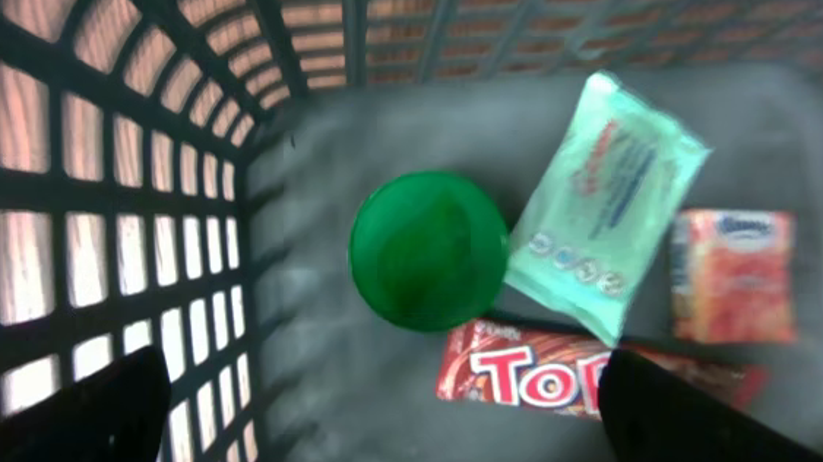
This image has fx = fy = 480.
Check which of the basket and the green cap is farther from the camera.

green cap

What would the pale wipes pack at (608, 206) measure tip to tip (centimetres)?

12.8

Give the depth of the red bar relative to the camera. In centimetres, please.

25.6

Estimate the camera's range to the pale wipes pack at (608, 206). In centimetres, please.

25.9

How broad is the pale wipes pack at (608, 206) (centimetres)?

7.3

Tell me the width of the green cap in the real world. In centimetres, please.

6.4

